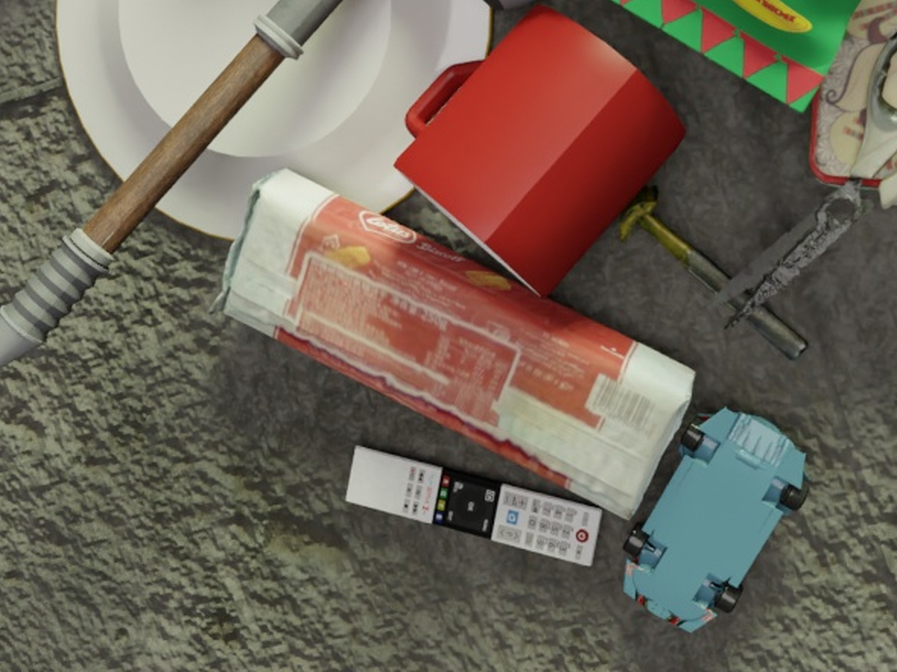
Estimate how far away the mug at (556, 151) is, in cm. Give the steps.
Edge pixels: (614, 48), (456, 225)
Physical size ≈ 10.6 cm
Apparent size = sqrt((614 - 456)^2 + (225 - 48)^2) = 237 px
Focal length ≈ 1400 px
Distance from the camera = focal length * physical size / apparent size = 1400 * 10.6 / 237 = 62.6 cm
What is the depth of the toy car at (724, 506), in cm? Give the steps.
Edge pixels: (773, 424), (648, 610)
Physical size ≈ 10.3 cm
Apparent size = sqrt((773 - 648)^2 + (610 - 424)^2) = 224 px
Distance from the camera = focal length * physical size / apparent size = 1400 * 10.3 / 224 = 64.4 cm
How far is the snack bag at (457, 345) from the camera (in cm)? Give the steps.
Edge pixels: (239, 231), (669, 446)
Physical size ≈ 22.5 cm
Apparent size = sqrt((669 - 239)^2 + (446 - 231)^2) = 481 px
Distance from the camera = focal length * physical size / apparent size = 1400 * 22.5 / 481 = 65.5 cm
